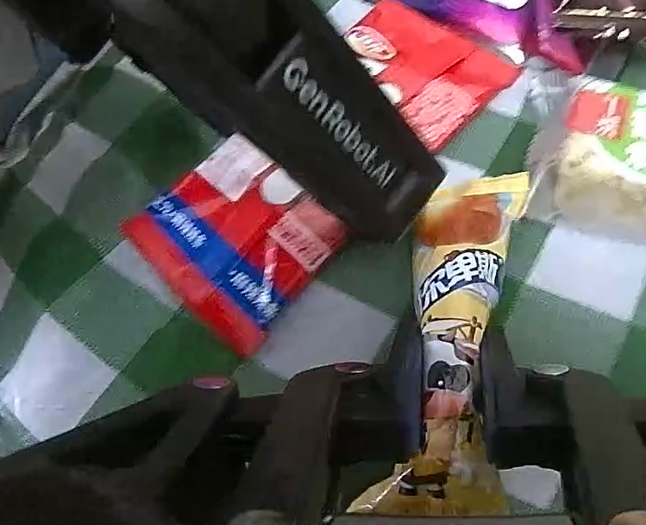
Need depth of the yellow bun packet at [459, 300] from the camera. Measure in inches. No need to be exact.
It's roughly 5 inches from the lens.
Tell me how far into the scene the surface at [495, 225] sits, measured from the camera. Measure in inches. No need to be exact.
The depth is 6 inches.
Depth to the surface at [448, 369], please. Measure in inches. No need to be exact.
Its depth is about 5 inches.
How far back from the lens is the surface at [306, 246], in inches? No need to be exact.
8 inches or so.
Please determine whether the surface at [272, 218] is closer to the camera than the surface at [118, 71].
Yes
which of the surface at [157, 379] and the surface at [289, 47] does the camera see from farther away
Looks like the surface at [157, 379].
